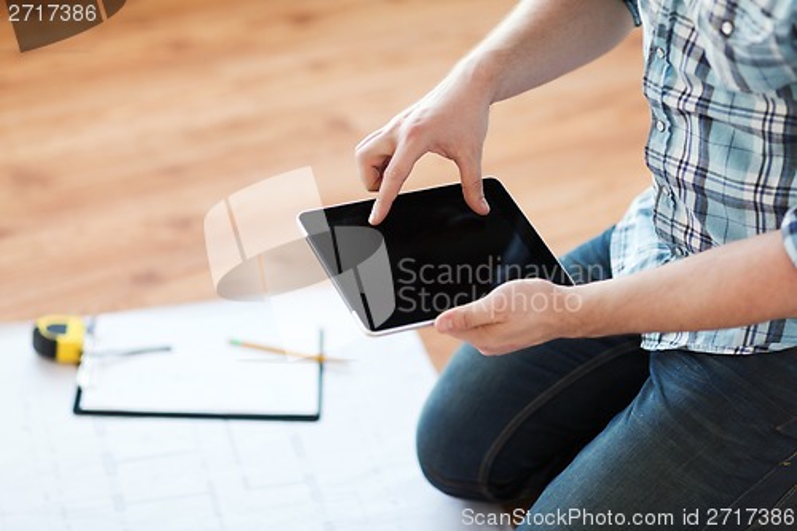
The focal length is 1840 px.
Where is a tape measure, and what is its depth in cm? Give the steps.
Pixel: (59, 338)
Opposite edges: (34, 330), (82, 345)
Span in the image = √((82 - 34)² + (345 - 330)²) = 50 px
Real span ≈ 6.5 cm
Depth = focal length × real span / span in the image = 1840 × 6.5 / 50 = 239.2 cm
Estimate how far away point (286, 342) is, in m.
2.48
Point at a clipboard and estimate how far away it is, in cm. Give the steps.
Pixel: (198, 365)
Opposite edges: (83, 362), (322, 372)
Span in the image = √((322 - 83)² + (372 - 362)²) = 239 px
Real span ≈ 31.3 cm
Depth = focal length × real span / span in the image = 1840 × 31.3 / 239 = 241.0 cm
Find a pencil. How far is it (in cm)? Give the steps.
Pixel: (286, 353)
Opposite edges: (230, 342), (345, 361)
Span in the image = √((345 - 230)² + (361 - 342)²) = 117 px
Real span ≈ 15.5 cm
Depth = focal length × real span / span in the image = 1840 × 15.5 / 117 = 243.8 cm
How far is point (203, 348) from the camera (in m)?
2.46
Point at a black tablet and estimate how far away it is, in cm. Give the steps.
Pixel: (426, 255)
Opposite edges: (321, 262), (547, 246)
Span in the image = √((547 - 321)² + (262 - 246)²) = 227 px
Real span ≈ 25.3 cm
Depth = focal length × real span / span in the image = 1840 × 25.3 / 227 = 205.1 cm
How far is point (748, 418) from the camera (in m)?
1.96
